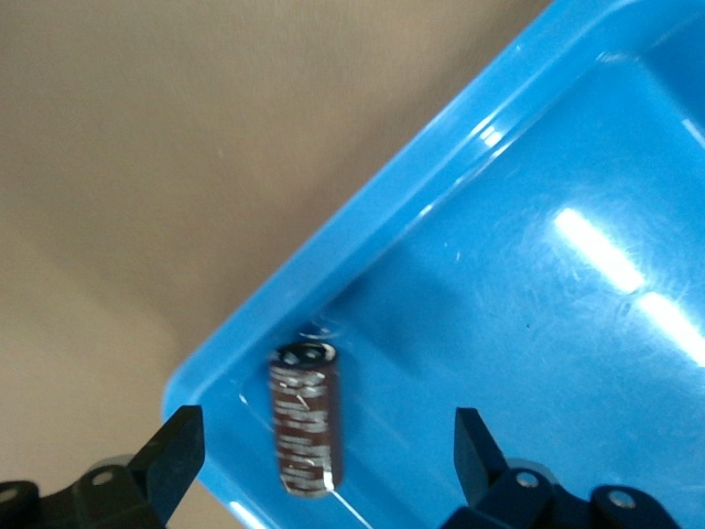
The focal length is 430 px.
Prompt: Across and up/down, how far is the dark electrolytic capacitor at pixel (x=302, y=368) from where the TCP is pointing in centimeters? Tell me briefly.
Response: About 1.1cm left and 2.2cm up.

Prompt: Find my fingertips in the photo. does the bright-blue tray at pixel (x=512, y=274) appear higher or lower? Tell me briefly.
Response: The bright-blue tray at pixel (x=512, y=274) is higher in the photo.

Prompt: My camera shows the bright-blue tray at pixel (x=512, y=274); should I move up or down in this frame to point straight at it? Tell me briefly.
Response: Up, in the camera frame.

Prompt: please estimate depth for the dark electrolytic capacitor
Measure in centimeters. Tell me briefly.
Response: Depth: 17.0cm.

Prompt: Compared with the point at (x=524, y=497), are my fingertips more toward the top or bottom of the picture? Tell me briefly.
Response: The fingertips are nearer the top of the picture than the point at (x=524, y=497).

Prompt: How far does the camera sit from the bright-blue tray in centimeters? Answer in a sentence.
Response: It's about 16.9cm away.

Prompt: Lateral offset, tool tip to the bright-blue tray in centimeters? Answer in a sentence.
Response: My estimate is 7.3cm right.

